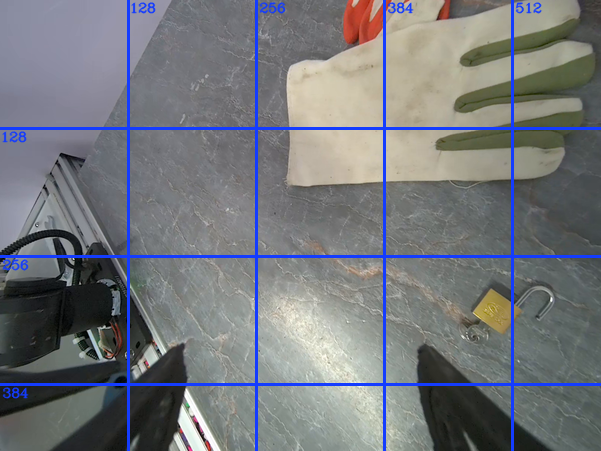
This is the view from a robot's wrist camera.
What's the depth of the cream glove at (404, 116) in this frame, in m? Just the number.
0.244
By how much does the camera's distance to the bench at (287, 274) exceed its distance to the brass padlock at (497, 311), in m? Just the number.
0.087
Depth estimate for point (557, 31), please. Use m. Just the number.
0.194
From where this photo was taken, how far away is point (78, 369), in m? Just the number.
0.104
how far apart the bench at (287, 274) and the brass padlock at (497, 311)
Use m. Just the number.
0.193
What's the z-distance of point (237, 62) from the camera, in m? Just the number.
0.342
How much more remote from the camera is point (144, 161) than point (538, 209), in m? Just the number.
0.202
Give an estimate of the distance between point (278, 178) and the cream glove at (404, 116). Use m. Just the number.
0.148
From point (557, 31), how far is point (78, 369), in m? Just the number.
0.364
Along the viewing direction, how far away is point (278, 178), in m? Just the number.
0.304
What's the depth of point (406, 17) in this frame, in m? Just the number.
0.232
